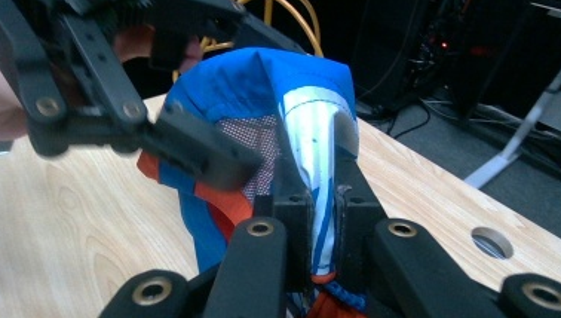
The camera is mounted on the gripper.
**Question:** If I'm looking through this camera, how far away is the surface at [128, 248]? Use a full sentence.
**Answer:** In this image, the depth of the surface at [128, 248] is roughly 35.2 centimeters.

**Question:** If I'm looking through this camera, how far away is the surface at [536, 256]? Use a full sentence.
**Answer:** In this image, the depth of the surface at [536, 256] is roughly 39.9 centimeters.

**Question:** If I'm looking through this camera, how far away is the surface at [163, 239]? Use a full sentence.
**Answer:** In this image, the depth of the surface at [163, 239] is roughly 36.7 centimeters.

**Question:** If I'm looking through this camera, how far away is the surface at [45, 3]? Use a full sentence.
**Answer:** In this image, the depth of the surface at [45, 3] is roughly 11.0 centimeters.

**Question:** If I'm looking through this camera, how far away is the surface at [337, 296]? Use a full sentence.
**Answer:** In this image, the depth of the surface at [337, 296] is roughly 8.4 centimeters.

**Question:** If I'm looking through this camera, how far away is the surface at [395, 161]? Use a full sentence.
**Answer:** In this image, the depth of the surface at [395, 161] is roughly 52.1 centimeters.

